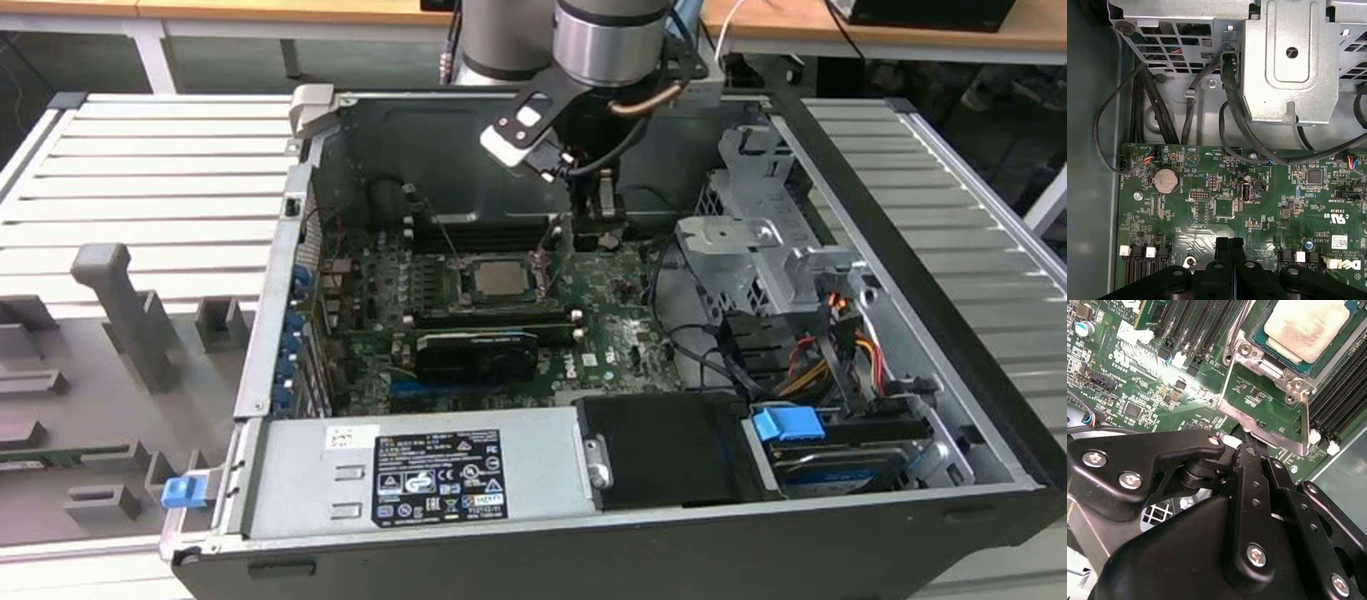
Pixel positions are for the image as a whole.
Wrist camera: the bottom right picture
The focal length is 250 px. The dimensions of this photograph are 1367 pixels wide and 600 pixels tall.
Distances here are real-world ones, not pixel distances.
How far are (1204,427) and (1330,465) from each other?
114 millimetres

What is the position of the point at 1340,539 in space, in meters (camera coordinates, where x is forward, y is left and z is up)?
(0.097, -0.050, -0.036)

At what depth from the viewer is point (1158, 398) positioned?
194mm

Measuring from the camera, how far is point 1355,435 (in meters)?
0.197

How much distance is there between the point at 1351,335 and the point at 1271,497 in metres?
0.128

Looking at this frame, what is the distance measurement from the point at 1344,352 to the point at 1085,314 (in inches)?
6.79

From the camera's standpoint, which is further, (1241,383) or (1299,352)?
(1241,383)

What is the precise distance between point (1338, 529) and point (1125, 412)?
0.562ft

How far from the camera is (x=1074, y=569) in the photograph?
0.604 ft

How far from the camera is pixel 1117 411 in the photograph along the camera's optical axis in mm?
201

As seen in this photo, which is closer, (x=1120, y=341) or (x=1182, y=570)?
(x=1182, y=570)

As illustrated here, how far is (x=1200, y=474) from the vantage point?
111 mm

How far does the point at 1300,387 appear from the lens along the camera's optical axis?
0.584ft

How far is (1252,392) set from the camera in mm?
187

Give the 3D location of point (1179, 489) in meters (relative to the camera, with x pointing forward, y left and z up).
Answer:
(0.106, 0.016, -0.017)

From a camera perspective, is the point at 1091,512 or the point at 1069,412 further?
the point at 1069,412

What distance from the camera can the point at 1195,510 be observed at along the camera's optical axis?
0.077 meters

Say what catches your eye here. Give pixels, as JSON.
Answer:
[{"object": "cpu cover", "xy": [1274, 435]}]
